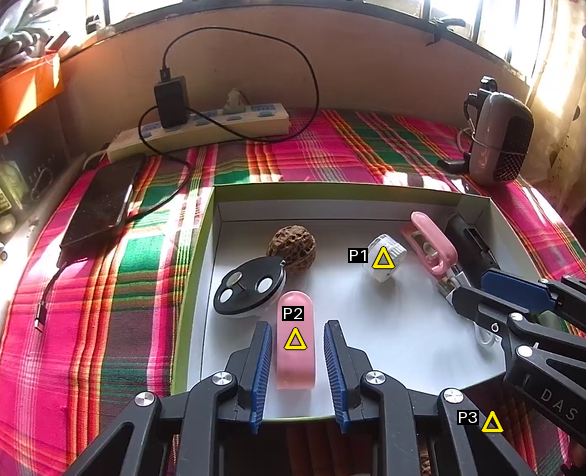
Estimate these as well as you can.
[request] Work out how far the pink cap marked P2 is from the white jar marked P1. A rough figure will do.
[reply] 7 cm
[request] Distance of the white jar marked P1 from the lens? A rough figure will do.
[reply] 15 cm
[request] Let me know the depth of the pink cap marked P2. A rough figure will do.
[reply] 11 cm
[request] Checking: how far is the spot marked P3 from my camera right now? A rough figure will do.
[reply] 9 cm
